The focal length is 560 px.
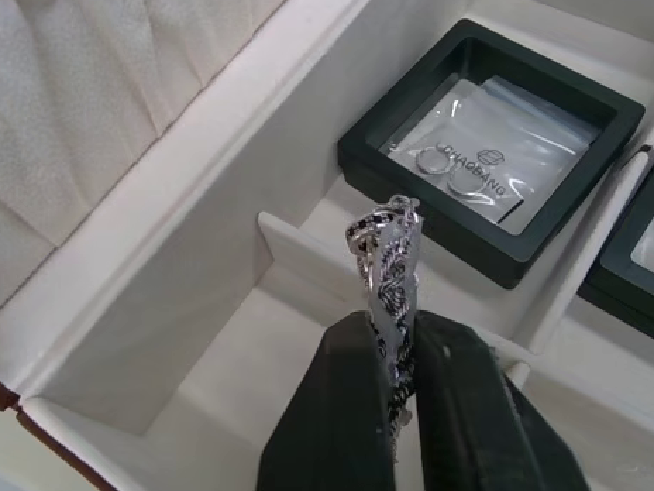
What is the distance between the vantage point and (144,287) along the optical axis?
0.443 ft

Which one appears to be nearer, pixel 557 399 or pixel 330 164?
pixel 557 399

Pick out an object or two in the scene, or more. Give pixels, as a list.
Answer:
- thin silvery chain (386,249)

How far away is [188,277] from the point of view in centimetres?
14.7

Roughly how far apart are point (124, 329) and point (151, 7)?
0.243 ft

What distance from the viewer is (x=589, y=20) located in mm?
212

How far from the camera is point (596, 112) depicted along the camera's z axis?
182 millimetres

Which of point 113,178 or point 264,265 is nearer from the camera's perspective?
point 113,178

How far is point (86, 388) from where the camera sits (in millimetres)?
131

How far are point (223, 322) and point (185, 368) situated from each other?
18 millimetres

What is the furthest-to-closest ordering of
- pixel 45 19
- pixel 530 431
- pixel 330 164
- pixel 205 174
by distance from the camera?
pixel 330 164, pixel 205 174, pixel 45 19, pixel 530 431

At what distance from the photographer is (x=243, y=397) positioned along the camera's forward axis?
0.547 ft

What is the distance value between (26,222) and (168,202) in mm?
33

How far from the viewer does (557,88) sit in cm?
18.7

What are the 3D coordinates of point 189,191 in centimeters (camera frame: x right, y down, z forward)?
(-3.4, -1.3, 14.0)

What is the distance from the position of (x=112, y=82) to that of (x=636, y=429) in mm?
147

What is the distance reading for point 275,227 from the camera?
0.158m

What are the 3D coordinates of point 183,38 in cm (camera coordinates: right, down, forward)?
(-3.4, -4.9, 13.6)
